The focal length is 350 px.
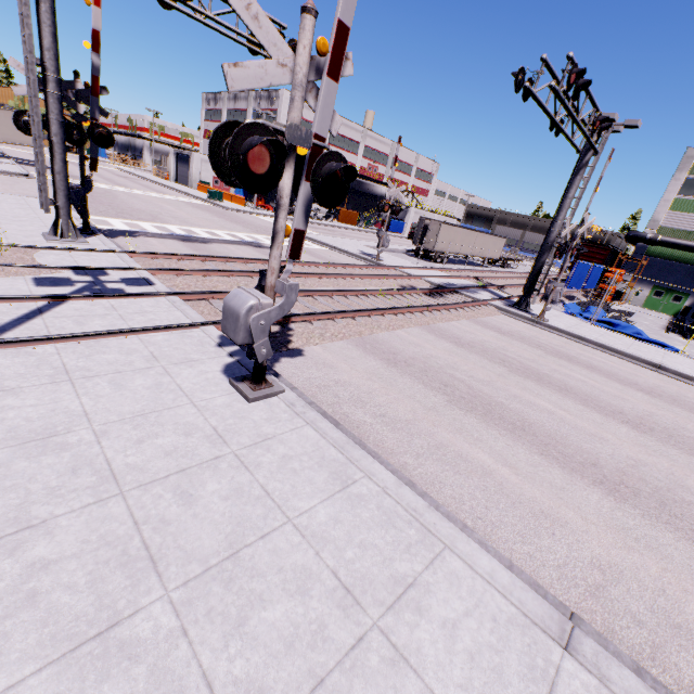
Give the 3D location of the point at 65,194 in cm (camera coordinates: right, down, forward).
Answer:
(-902, -488, 1112)

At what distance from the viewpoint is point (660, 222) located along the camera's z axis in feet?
115

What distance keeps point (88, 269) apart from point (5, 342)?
493 centimetres

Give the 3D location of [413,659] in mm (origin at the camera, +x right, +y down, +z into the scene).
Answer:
(543, 2546, 2824)

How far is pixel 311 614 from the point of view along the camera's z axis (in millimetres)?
2967

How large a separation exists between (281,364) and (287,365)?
14 cm

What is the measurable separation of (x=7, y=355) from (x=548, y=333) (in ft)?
59.8

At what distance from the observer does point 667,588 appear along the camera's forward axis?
4367mm

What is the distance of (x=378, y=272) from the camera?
808 inches

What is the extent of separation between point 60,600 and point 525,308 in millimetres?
20513

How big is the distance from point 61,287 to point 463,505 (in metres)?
9.57

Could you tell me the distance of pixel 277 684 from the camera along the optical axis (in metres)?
2.50

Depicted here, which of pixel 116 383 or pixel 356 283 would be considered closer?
pixel 116 383

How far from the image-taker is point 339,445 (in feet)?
16.6

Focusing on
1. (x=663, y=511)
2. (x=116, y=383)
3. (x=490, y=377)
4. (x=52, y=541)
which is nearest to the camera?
(x=52, y=541)

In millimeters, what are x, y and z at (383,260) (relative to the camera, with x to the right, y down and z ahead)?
(2545, -6040, 24312)

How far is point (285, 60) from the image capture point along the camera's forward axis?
419 cm

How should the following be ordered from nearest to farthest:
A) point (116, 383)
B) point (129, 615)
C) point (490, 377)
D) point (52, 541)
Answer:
1. point (129, 615)
2. point (52, 541)
3. point (116, 383)
4. point (490, 377)

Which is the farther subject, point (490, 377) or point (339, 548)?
point (490, 377)

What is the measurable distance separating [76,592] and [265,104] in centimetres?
6013

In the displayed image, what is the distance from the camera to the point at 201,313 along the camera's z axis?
8891 mm

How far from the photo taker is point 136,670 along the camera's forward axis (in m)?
2.40

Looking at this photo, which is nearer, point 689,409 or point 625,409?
point 625,409
